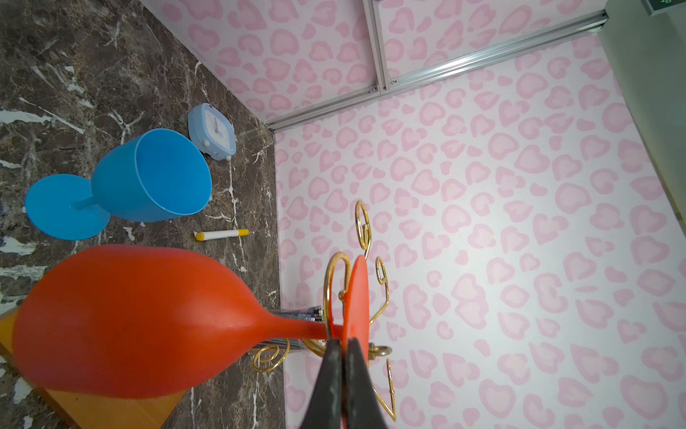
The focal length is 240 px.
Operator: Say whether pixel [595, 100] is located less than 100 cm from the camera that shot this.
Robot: yes
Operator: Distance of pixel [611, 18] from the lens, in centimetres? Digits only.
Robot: 59.5
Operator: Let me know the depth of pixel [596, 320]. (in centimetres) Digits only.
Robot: 52.2
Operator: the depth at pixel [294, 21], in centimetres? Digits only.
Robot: 55.6
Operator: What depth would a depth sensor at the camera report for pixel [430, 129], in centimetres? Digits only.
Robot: 70.7
